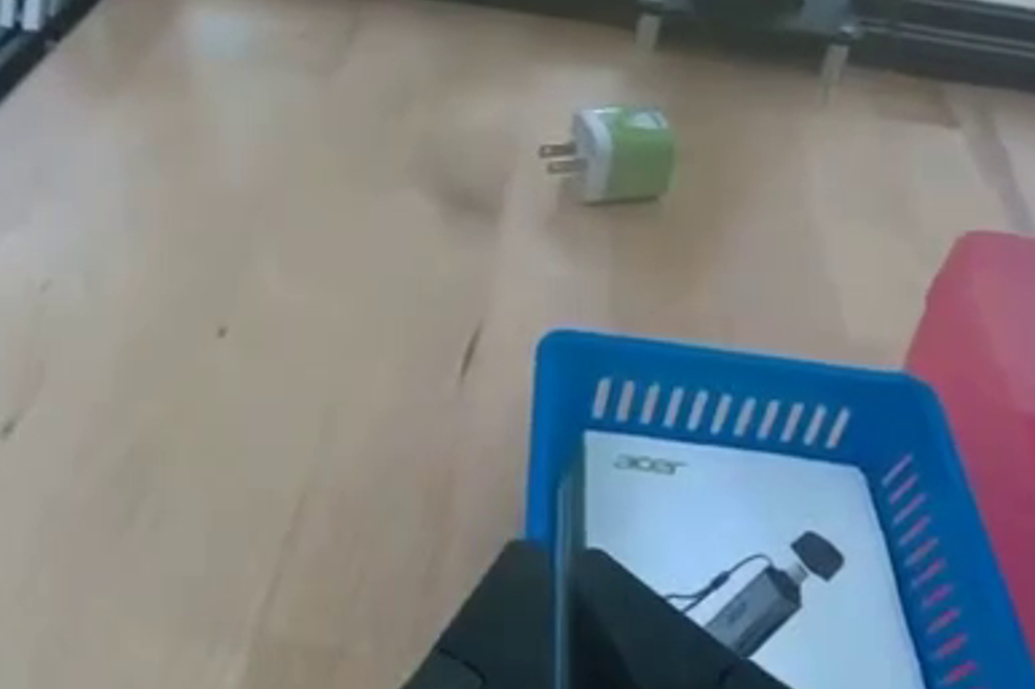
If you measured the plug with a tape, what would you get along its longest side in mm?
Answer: It comes to about 59 mm.
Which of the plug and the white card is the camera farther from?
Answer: Probably the plug.
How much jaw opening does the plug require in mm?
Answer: Maybe 40 mm.
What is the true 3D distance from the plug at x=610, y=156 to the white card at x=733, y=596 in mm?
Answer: roughly 217 mm
